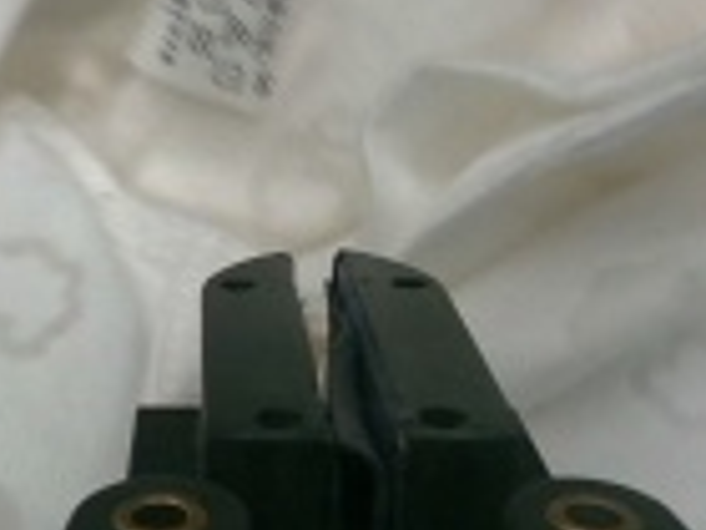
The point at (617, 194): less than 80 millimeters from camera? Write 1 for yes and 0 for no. 0
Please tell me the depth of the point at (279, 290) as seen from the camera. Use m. 0.103
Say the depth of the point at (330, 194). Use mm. 147
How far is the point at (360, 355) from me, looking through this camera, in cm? 9.6
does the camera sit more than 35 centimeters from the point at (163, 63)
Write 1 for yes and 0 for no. 0
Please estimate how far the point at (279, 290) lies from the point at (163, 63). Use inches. 2.2
